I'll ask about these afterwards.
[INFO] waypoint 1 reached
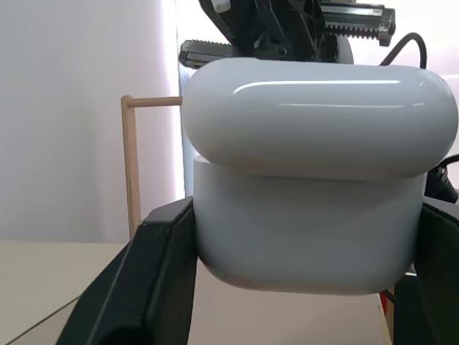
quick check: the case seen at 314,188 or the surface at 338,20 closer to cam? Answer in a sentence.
The case seen at 314,188 is nearer.
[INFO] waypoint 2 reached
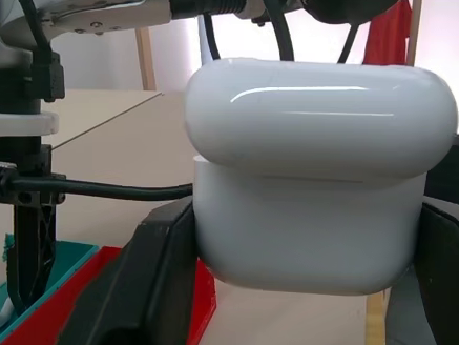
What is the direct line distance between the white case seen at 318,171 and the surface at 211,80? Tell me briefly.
Around 2.6cm.
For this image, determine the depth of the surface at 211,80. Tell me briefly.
Maybe 7.4cm.
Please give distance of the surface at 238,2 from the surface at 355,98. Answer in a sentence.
They're about 18.5cm apart.
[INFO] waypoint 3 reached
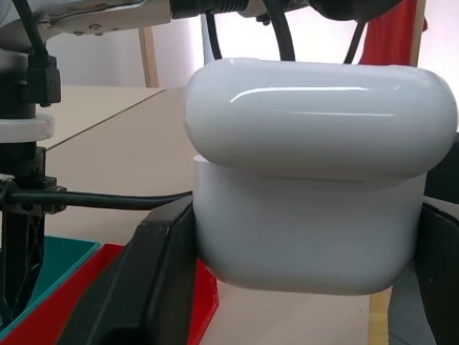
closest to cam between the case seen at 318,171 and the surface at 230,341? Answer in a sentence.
The nearer one is the case seen at 318,171.
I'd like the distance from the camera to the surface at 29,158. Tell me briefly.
21.9cm or so.
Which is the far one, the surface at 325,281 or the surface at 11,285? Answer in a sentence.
The surface at 11,285 is further.
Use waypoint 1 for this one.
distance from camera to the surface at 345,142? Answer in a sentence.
The camera is 7.1cm from the surface at 345,142.
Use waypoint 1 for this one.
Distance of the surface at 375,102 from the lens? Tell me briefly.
7.0cm or so.
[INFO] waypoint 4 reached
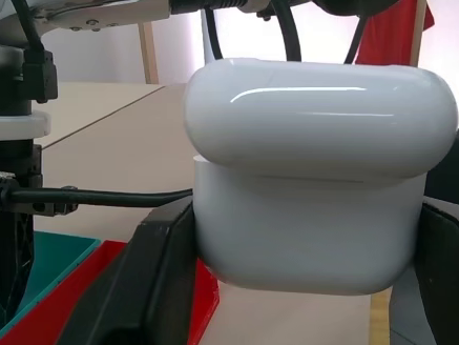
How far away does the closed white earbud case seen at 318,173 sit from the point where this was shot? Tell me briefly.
Around 7.6cm.
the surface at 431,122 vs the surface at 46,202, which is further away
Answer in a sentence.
The surface at 46,202, it's more distant.
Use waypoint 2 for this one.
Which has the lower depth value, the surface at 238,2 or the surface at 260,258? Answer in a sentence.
The surface at 260,258 is closer.
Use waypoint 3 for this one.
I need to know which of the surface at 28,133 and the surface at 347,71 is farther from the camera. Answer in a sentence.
The surface at 28,133, it's more distant.
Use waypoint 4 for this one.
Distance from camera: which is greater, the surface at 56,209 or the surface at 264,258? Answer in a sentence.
My answer is the surface at 56,209.
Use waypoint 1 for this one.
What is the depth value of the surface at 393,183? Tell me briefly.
Estimated at 8.1cm.
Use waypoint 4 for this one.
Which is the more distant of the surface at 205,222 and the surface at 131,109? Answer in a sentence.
The surface at 131,109 is further.
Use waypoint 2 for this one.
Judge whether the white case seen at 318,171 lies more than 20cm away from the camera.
no
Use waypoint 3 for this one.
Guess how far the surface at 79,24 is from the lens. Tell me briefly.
Close to 20.9cm.
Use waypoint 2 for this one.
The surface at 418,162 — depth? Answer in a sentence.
That's 7.2cm.
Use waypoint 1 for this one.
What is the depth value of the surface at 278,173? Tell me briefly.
Around 7.9cm.
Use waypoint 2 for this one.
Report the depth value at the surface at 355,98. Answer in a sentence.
I'd estimate 7.0cm.
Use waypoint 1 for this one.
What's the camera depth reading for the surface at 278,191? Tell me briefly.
Roughly 8.5cm.
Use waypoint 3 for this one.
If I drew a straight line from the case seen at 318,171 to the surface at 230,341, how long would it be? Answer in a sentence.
I get 17.2cm.
